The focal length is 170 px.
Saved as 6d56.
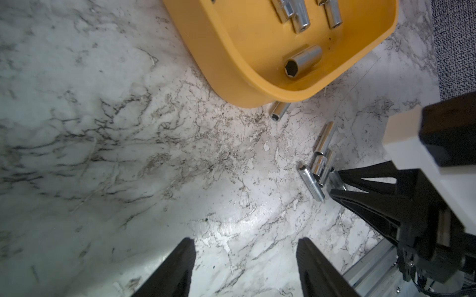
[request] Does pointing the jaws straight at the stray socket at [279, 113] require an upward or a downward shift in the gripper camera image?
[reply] up
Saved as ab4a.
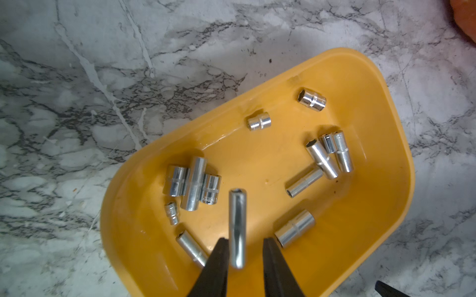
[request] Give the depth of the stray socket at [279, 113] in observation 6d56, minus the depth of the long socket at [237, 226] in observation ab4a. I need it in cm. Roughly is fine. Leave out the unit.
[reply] 6
